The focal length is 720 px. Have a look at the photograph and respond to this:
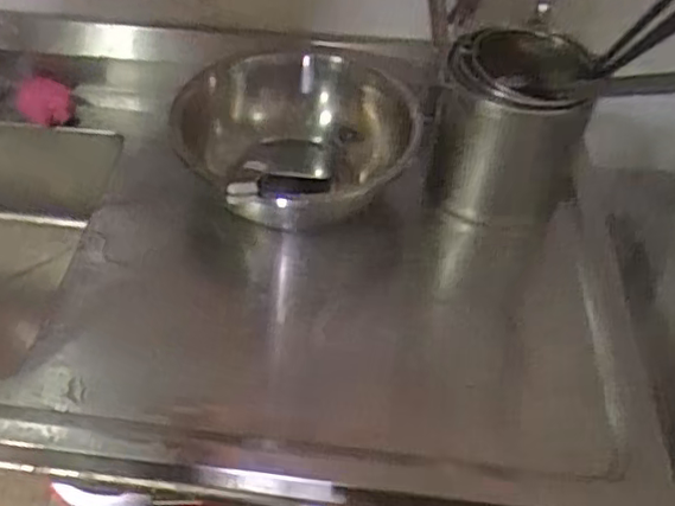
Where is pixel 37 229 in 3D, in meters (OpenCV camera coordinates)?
(-0.491, -0.039, 1.145)

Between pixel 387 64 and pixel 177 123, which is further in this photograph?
pixel 387 64

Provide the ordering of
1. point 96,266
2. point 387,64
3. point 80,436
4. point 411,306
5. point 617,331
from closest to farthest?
point 80,436 < point 96,266 < point 411,306 < point 387,64 < point 617,331

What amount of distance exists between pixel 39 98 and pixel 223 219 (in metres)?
0.422

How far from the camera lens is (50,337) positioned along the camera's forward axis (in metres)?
0.757

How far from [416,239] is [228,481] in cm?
40.9

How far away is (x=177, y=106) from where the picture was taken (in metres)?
0.917

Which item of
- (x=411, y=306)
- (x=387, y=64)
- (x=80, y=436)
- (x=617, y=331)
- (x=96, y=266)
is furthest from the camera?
(x=617, y=331)

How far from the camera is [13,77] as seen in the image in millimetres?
1101

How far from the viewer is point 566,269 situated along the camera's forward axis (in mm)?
971

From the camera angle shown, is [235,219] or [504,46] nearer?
[235,219]

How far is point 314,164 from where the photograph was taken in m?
1.065

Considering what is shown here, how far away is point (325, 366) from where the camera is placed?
3.318 feet

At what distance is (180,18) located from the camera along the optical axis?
1.141 metres

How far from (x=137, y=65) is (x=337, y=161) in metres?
0.364

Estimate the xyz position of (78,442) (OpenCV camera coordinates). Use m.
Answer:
(-0.244, 0.179, 0.660)

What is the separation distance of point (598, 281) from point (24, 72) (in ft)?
3.416

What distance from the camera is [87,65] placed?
111.8 cm

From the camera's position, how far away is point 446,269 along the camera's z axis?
950 mm

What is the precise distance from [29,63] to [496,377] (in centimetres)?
84.7

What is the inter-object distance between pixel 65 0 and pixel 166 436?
0.788 m

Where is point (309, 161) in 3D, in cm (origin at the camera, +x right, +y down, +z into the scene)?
(-4.2, -13.3, 105.0)

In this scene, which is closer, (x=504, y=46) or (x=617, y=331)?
(x=504, y=46)
